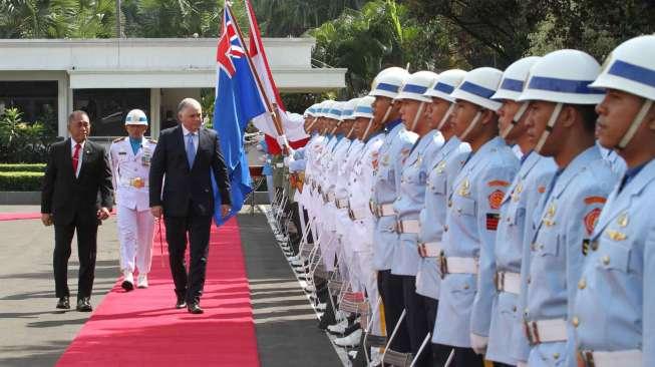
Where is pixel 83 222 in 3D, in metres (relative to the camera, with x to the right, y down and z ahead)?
(-2.43, 0.38, 13.48)

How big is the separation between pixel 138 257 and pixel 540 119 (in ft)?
34.0

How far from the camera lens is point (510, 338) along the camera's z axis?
5660 mm

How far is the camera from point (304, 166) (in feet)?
57.0

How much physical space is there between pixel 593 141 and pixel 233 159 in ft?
37.0

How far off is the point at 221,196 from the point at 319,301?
59.9 inches

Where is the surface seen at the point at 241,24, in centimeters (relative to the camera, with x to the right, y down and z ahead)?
(-305, -562, 4784)

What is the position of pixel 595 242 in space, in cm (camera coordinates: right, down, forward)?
(87, 19, 441)

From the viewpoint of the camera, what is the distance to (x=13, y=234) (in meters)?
24.0

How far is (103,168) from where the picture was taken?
13734 mm

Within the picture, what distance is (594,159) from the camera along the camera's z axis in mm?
5090

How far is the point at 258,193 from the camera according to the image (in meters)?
35.4

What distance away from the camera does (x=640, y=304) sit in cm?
421

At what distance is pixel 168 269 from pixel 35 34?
1241 inches

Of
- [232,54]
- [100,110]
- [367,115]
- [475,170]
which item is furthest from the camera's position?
[100,110]

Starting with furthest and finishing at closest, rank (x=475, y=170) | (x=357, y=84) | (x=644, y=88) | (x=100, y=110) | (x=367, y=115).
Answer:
(x=357, y=84) > (x=100, y=110) > (x=367, y=115) > (x=475, y=170) > (x=644, y=88)

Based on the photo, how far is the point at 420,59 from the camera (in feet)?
111

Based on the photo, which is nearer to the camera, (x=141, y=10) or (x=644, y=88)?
(x=644, y=88)

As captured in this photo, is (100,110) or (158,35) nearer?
(100,110)

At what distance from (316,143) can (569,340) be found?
429 inches

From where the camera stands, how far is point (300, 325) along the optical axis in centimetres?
1254

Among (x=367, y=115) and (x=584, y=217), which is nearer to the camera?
(x=584, y=217)

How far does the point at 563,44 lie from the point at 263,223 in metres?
10.0
